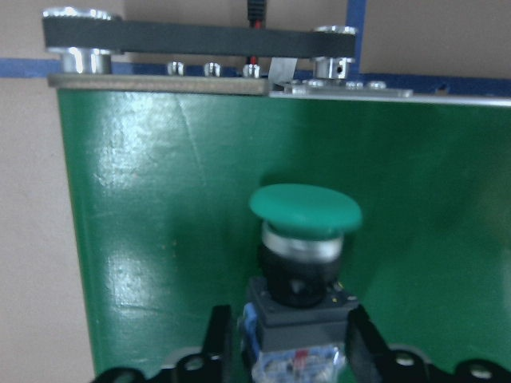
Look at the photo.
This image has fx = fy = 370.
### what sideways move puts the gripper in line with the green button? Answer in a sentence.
For the fingers to line up with the green button, the hand should shift 0.4 centimetres to the right.

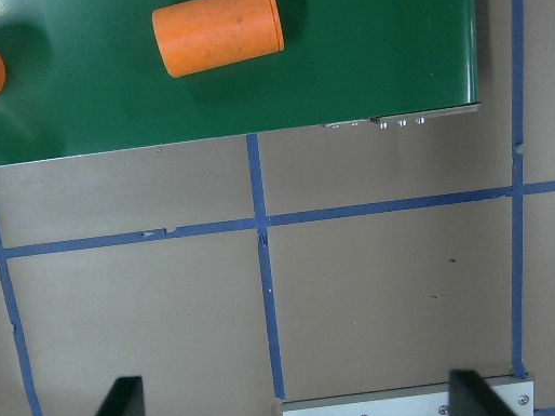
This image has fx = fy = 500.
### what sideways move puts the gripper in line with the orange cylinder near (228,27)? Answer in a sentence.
For the fingers to line up with the orange cylinder near (228,27), the hand should shift 3.1 centimetres to the left.

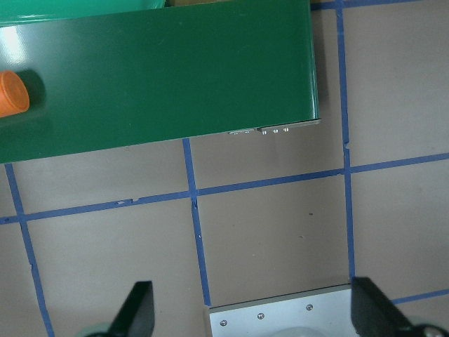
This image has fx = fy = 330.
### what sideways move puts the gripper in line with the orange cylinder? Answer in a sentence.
For the fingers to line up with the orange cylinder, the hand should shift 23.8 centimetres to the left.

